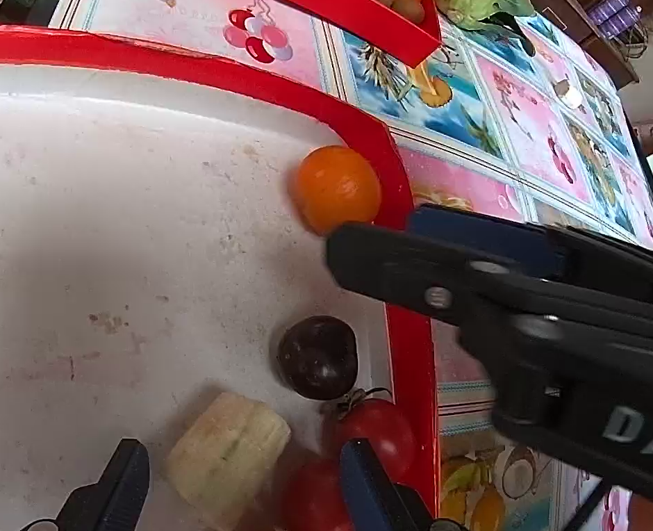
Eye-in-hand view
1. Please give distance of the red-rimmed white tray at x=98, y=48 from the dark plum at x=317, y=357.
Estimated: 13.1 cm.
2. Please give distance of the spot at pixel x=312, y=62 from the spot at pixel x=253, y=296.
Estimated: 14.8 cm.
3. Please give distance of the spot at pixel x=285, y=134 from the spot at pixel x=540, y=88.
Estimated: 36.2 cm.
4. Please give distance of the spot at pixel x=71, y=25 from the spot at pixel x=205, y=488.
Estimated: 19.8 cm.
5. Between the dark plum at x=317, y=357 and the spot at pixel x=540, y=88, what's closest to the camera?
The dark plum at x=317, y=357 is closer to the camera.
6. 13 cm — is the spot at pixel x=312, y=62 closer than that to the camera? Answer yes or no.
No.
